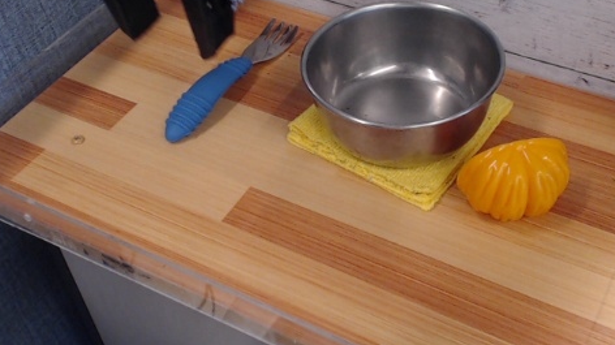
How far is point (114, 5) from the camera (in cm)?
46.5
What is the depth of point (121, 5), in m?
0.47
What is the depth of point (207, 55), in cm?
46.1
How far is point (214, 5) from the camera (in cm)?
43.4
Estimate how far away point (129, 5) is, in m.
0.47
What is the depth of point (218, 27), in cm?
46.1
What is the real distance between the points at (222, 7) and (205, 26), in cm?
1.5
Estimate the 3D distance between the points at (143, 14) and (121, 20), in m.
0.02
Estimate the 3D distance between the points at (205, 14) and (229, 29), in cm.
3.9
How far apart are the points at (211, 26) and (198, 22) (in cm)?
0.7
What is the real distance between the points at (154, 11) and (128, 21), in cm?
2.4
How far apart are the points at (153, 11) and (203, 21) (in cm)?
7.3
